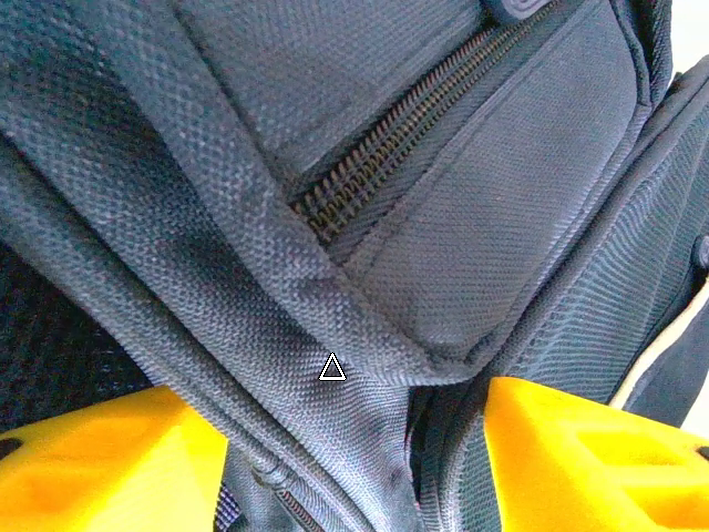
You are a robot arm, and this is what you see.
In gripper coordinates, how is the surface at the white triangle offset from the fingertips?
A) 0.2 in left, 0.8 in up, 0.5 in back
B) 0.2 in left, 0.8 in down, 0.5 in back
A
